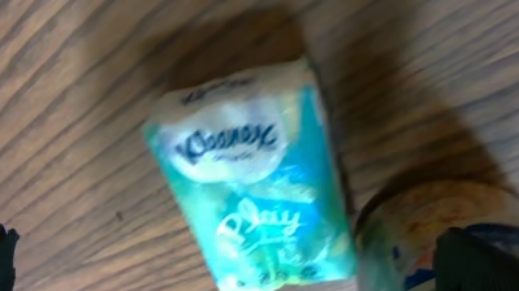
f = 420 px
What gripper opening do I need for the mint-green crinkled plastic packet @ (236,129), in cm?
About 5.0 centimeters.
